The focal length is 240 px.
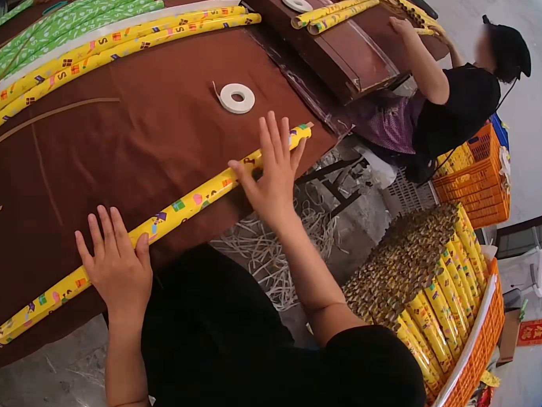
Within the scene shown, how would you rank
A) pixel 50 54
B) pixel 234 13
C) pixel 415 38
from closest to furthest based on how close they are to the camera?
pixel 50 54
pixel 234 13
pixel 415 38

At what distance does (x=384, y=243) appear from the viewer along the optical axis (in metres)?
0.900

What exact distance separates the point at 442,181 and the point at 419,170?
508 millimetres

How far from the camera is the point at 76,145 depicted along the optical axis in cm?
29.3

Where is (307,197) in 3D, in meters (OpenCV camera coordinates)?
(0.201, -0.031, 1.340)

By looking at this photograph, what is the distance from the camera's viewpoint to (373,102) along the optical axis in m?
0.861

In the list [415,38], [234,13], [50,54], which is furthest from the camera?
[415,38]

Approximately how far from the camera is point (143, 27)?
341mm

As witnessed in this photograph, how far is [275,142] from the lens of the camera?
0.337m

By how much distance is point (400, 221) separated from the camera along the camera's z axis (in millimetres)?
955

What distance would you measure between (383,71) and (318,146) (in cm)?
31.4

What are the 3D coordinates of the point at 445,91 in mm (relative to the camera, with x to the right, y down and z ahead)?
(463, -272, 451)

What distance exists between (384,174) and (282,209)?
69.8 centimetres

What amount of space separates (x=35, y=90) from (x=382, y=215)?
180.0cm

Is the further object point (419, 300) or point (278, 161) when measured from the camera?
point (419, 300)

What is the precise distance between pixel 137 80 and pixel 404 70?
2.474 ft

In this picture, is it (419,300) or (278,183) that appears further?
(419,300)

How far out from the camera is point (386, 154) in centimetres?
90.9

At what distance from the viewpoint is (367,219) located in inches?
57.96

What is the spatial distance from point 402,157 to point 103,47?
1018 millimetres

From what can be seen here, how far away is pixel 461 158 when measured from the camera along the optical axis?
1219 millimetres

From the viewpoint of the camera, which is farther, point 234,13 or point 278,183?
point 234,13

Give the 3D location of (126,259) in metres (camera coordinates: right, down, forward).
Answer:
(-0.177, 0.073, 0.257)
